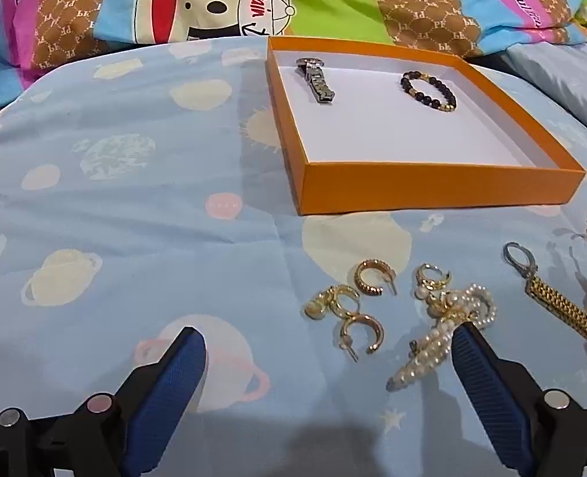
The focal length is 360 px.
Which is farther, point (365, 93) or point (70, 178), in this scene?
point (365, 93)

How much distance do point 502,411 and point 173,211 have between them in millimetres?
165

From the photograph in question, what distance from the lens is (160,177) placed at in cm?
19.4

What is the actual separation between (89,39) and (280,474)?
49.1 centimetres

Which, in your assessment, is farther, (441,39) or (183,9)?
(441,39)

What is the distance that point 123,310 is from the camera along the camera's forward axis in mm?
138

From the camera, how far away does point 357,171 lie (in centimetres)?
16.3

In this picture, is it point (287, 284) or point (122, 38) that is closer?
point (287, 284)

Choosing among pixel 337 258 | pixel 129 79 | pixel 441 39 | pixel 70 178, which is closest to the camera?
pixel 337 258

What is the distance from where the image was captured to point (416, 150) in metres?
0.233

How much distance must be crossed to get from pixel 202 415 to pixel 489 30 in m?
0.587

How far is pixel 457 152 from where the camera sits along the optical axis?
0.238 m

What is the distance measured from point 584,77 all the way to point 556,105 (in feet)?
0.414

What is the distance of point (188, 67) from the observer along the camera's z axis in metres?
0.292

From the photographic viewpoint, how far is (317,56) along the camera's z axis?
0.307 metres

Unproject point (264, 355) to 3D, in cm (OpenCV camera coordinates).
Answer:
(-1.2, 4.5, 13.2)

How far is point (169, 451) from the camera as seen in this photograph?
104mm

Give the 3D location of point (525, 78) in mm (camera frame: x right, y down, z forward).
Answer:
(343, -240, 417)

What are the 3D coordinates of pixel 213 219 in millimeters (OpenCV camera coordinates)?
(-40, -9, 176)

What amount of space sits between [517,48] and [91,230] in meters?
0.583

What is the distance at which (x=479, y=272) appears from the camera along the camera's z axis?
165mm

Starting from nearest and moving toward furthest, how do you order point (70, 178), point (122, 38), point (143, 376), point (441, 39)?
point (143, 376) < point (70, 178) < point (122, 38) < point (441, 39)

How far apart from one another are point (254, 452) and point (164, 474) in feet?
0.109
